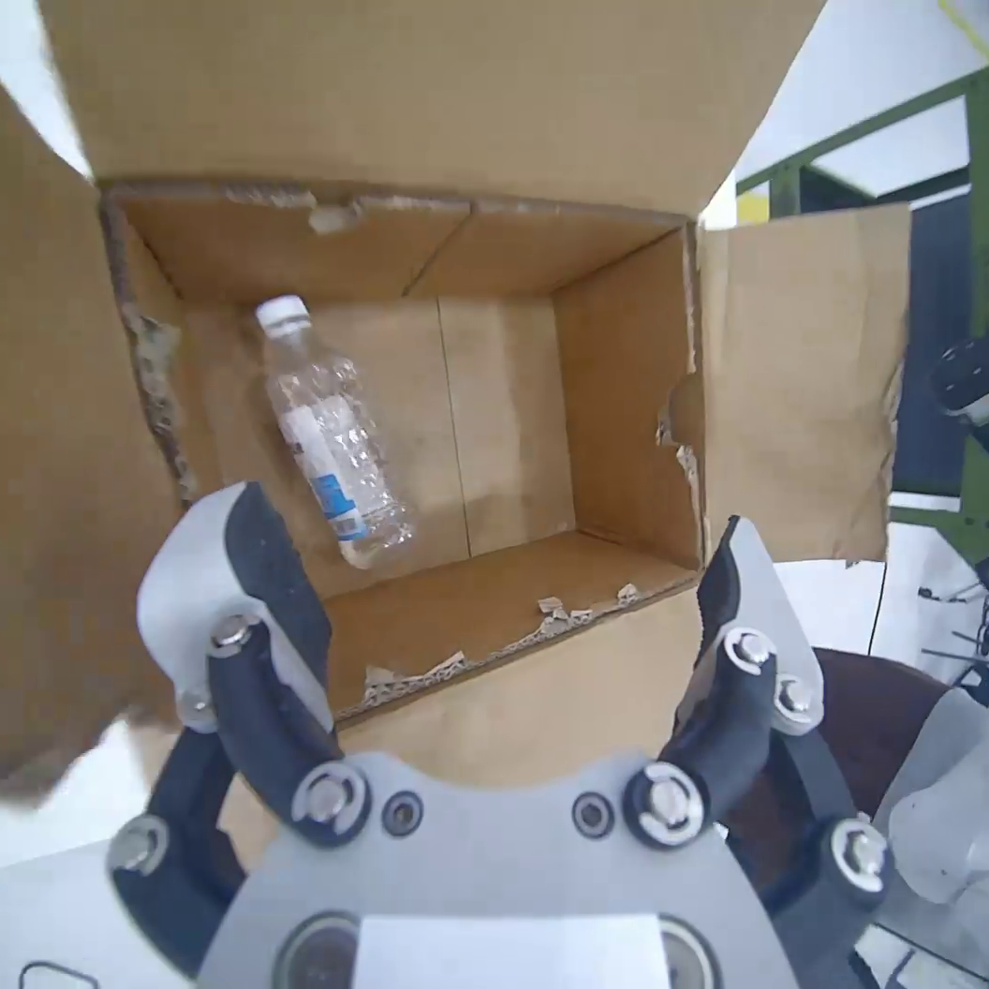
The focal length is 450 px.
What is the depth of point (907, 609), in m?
2.19
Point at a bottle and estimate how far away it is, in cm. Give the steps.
Position in the image: (328, 431)
Edges: (289, 444), (367, 415)
Span in the image = sqrt((367 - 289)**2 + (444 - 415)**2) = 83 px
Actual span ~ 5.5 cm
Depth = focal length * actual span / span in the image = 450 * 5.5 / 83 = 29.8 cm
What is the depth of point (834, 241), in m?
0.28
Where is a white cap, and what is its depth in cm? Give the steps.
Position in the image: (282, 314)
Edges: (259, 323), (305, 306)
Span in the image = sqrt((305 - 259)**2 + (323 - 306)**2) = 49 px
Actual span ~ 3.1 cm
Depth = focal length * actual span / span in the image = 450 * 3.1 / 49 = 28.5 cm
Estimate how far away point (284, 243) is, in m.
0.22
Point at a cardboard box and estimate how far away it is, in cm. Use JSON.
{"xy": [532, 310], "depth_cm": 40.4}
